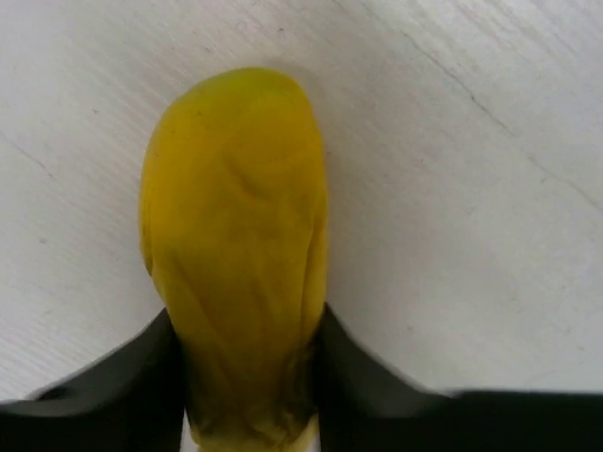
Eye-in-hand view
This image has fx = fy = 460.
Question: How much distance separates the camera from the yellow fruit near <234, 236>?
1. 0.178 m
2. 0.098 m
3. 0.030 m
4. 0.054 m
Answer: 2. 0.098 m

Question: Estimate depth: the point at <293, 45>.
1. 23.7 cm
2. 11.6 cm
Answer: 2. 11.6 cm

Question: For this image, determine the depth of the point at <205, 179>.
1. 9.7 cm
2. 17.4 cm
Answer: 1. 9.7 cm

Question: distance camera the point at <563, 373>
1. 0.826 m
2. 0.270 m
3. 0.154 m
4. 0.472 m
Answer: 3. 0.154 m

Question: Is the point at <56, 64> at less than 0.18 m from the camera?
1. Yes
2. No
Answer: 1. Yes

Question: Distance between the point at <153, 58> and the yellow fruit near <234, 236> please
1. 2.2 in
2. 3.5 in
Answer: 1. 2.2 in

